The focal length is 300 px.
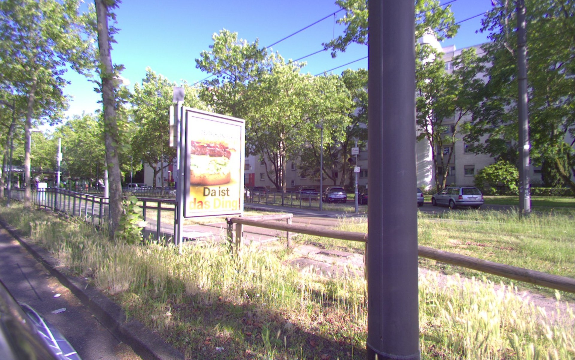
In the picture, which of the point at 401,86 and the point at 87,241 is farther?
the point at 87,241

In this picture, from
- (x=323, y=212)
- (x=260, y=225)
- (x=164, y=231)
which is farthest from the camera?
(x=323, y=212)

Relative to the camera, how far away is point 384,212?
1440 centimetres

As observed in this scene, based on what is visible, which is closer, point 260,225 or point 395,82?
point 395,82

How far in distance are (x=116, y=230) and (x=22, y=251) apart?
217cm

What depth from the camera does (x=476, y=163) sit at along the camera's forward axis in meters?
37.4

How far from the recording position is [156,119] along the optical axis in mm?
27965

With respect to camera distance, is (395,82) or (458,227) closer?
(395,82)

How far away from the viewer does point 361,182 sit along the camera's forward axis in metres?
46.3

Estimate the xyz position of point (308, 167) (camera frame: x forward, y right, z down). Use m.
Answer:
(44.73, 3.74, -1.70)

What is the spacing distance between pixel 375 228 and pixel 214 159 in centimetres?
529

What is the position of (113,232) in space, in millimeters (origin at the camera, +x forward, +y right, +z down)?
(7432, -4206, 1291)

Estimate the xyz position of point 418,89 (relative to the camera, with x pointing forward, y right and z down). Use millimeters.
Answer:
(1909, 867, -555)

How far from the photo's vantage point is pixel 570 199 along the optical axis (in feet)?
75.7

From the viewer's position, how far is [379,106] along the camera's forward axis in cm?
200

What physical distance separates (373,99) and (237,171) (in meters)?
4.39

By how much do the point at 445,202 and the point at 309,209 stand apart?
10.4 meters

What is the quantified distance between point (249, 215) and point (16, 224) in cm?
905

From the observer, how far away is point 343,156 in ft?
141

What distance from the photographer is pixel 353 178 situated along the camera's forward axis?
45.2 m

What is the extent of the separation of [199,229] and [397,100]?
853 cm

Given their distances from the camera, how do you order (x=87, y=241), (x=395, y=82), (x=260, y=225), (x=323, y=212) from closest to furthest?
1. (x=395, y=82)
2. (x=87, y=241)
3. (x=260, y=225)
4. (x=323, y=212)

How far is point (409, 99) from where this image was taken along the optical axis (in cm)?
194
